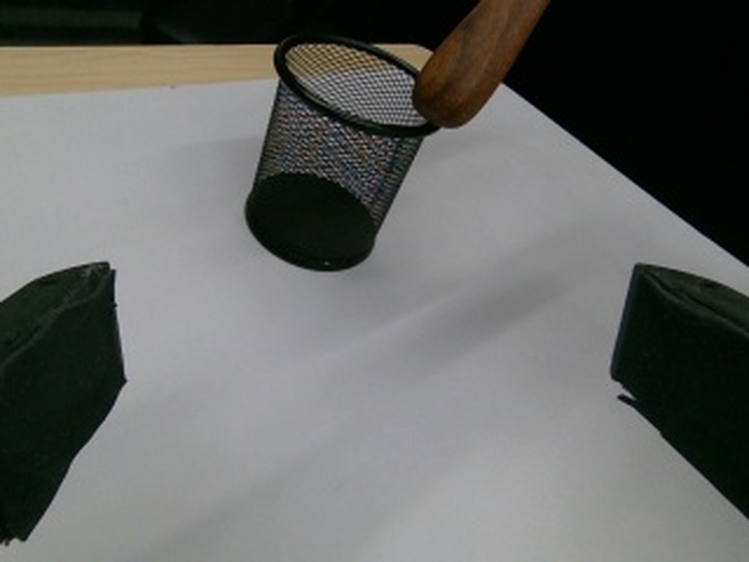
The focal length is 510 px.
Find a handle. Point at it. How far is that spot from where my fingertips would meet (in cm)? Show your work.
Where the fingertips would meet: pixel (378, 315), depth ≈ 11.4 cm
Handle: pixel (471, 62), depth ≈ 19.9 cm
Ahead = object depth - fingertip depth = 19.9 - 11.4 = 8.5 cm
Right of the fingertips ≈ 4.4 cm
Down from the fingertips ≈ -9.4 cm
Distance = √(ahead² + right² + down²) = √(8.5² + 4.4² + (-9.4)²) = 13.4 cm
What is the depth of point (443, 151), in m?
0.44
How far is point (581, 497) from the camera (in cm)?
24.6
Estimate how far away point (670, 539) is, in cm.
24.5
